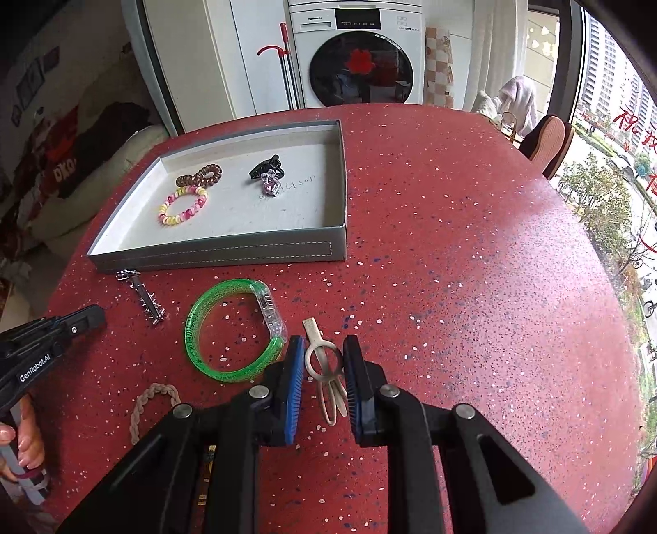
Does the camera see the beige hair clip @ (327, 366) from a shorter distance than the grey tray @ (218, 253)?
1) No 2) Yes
2)
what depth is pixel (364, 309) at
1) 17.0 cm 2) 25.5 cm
1)
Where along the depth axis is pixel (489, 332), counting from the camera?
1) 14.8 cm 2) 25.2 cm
1)
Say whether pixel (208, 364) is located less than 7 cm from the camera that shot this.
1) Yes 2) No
2)
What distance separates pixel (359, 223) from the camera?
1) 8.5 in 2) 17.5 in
1)
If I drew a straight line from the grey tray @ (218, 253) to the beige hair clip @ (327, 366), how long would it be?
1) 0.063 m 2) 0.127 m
2)
